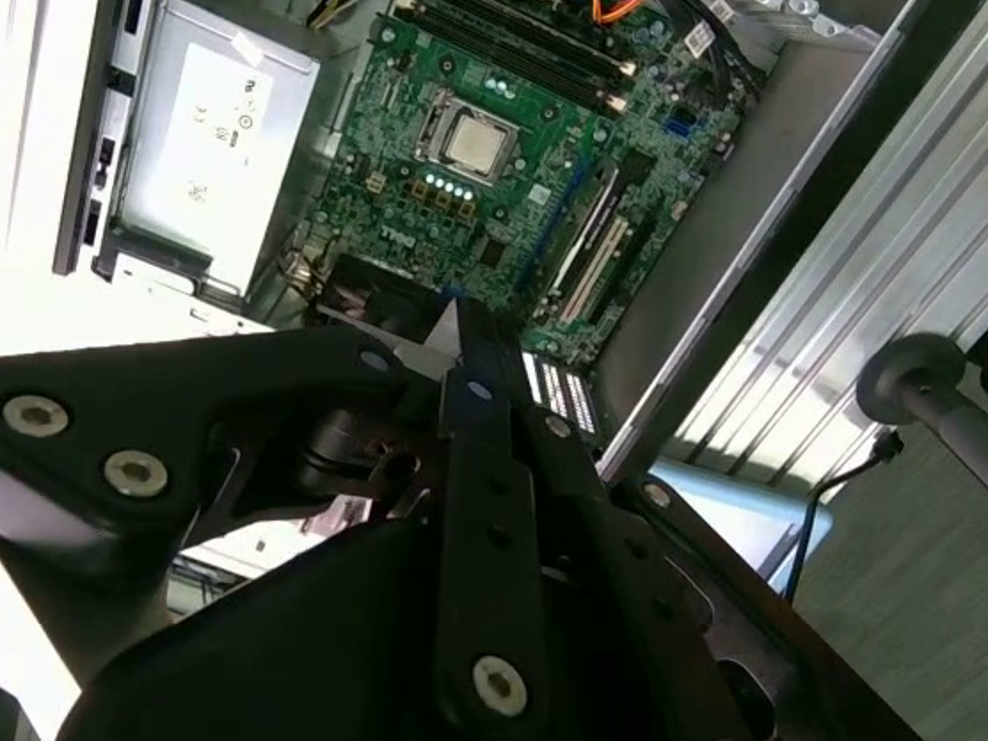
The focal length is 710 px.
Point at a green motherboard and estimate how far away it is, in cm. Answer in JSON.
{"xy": [519, 187], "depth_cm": 50.2}
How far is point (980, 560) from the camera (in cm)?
174.3
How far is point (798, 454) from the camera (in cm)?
61.6
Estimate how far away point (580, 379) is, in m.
0.559
